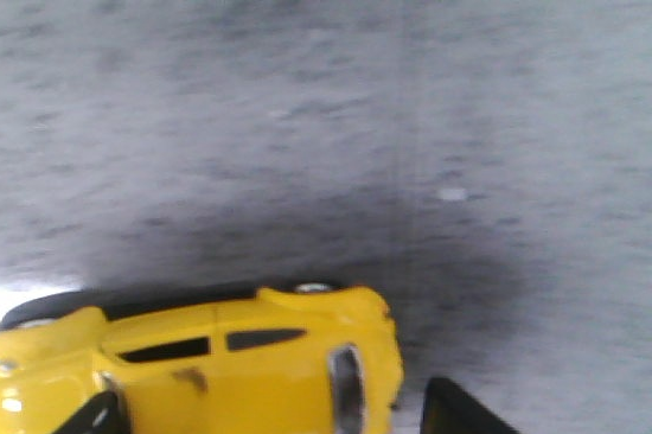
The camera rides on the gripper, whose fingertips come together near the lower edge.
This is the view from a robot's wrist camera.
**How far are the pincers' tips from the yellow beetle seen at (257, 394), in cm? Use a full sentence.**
The distance from the fingertips to the yellow beetle seen at (257, 394) is 0.9 centimetres.

